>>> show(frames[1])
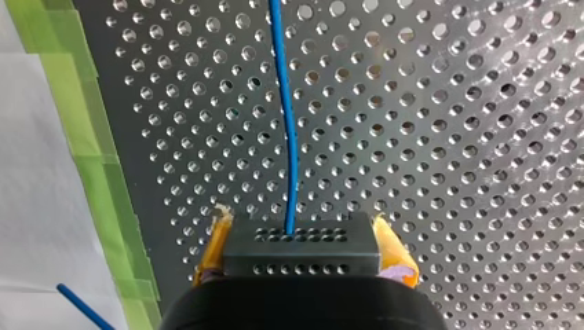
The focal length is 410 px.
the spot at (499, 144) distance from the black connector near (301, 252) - 22 cm.
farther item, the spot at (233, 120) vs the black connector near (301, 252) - The spot at (233, 120).
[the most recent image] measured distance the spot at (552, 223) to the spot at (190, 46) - 28 cm.
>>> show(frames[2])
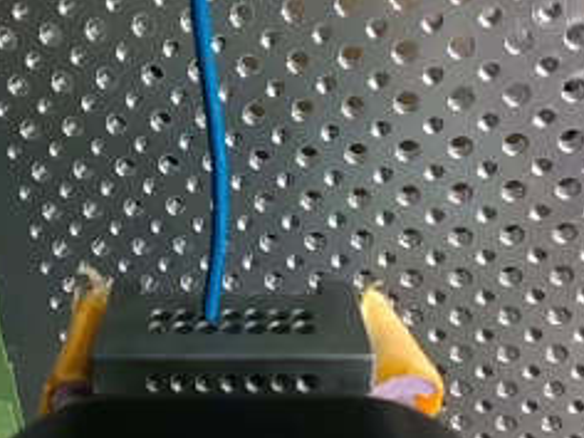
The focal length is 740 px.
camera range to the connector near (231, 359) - 10 cm.
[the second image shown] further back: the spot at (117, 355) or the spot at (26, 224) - The spot at (26, 224).
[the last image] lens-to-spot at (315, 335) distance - 11 cm.
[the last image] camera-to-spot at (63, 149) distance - 32 cm.
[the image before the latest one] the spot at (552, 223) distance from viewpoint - 30 cm.
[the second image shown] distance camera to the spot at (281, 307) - 11 cm.
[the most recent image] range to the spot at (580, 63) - 28 cm.
